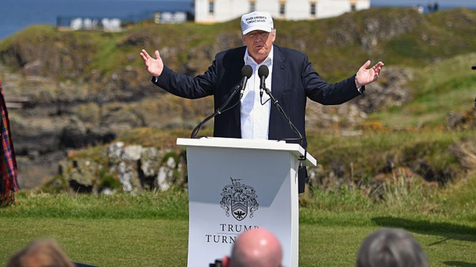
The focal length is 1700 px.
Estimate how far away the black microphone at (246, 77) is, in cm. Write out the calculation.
Edges: (243, 66), (243, 97)
True size parallel to the image plane ≈ 22.6 cm
Size in the image = 97 - 66 = 31 px
Depth = focal length × true size / size in the image = 1700 × 22.6 / 31 = 1239.4 cm
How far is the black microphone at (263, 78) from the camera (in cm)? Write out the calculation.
Edges: (259, 66), (262, 97)
True size parallel to the image plane ≈ 23.1 cm
Size in the image = √((262 - 259)² + (97 - 66)²) = 31 px
Depth = focal length × true size / size in the image = 1700 × 23.1 / 31 = 1266.8 cm
